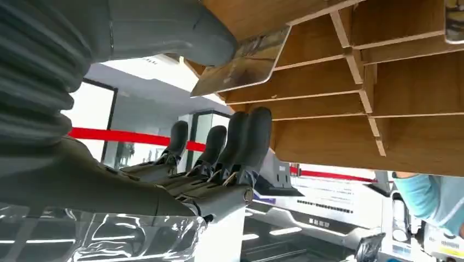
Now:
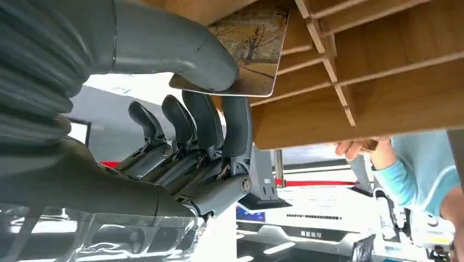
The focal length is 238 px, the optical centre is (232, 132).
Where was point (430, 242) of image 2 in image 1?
[443, 253]
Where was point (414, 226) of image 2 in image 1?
[428, 234]
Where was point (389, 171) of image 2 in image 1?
[411, 181]
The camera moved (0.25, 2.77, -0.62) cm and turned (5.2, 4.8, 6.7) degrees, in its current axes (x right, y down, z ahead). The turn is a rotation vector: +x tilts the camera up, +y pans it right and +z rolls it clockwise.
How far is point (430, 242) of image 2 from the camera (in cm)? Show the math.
Match in image 1: (443, 253)
Lens distortion: small
With the camera's turn undone = (443, 253) rotated by (-5.2, -4.8, -6.7) degrees = (431, 247)
Parallax in y = 247 - 242 = 5 px, too small to triangulate
Depth ~ 157.6 cm
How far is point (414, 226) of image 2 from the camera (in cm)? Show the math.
Match in image 1: (428, 234)
Lens distortion: small
With the camera's turn undone = (428, 234) rotated by (-5.2, -4.8, -6.7) degrees = (414, 231)
Parallax in y = 231 - 226 = 5 px, too small to triangulate
Depth ~ 161.5 cm
